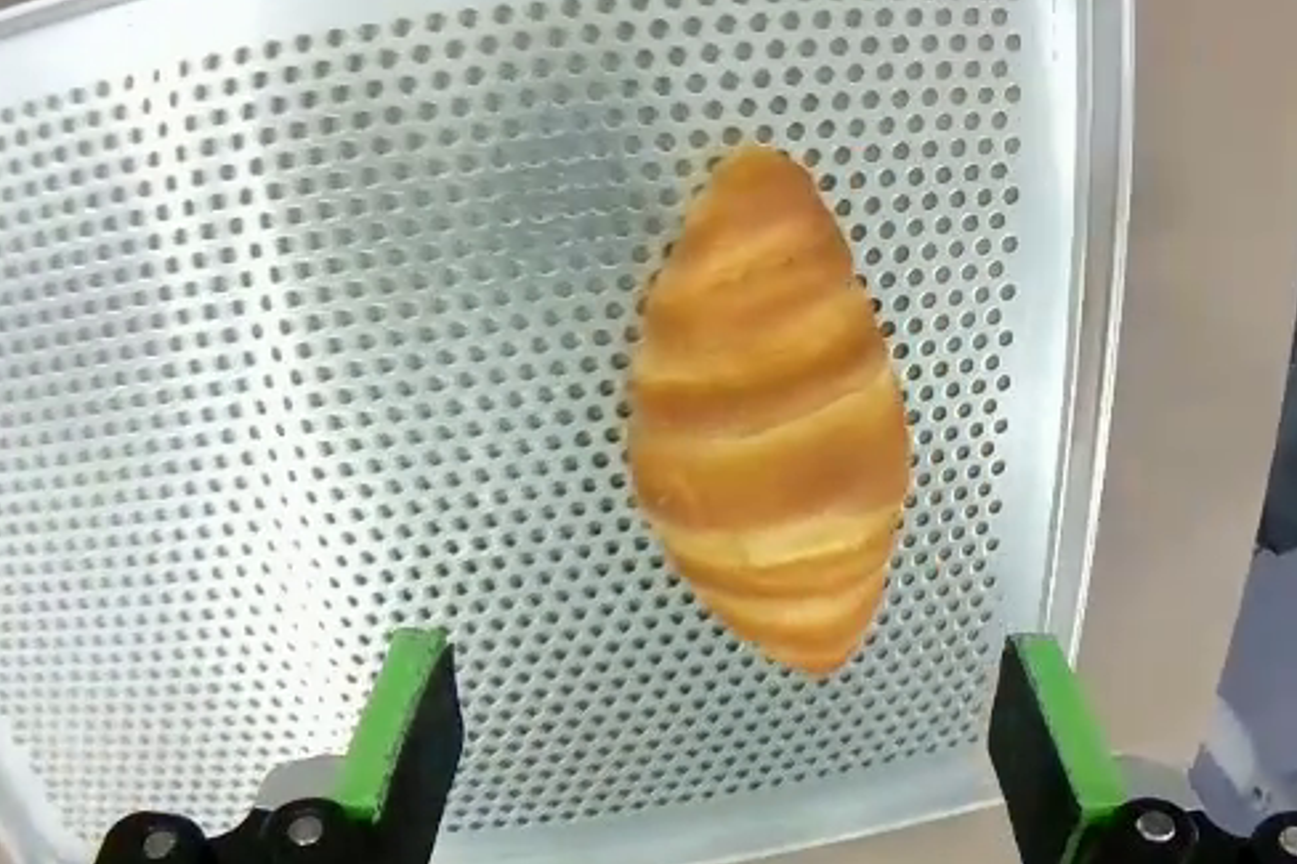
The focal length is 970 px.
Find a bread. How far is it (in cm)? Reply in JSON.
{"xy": [766, 405], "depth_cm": 21.6}
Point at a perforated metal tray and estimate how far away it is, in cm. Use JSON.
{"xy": [275, 259], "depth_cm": 22.5}
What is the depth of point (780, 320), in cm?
21.6
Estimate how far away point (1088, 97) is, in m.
0.24
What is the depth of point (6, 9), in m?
0.18
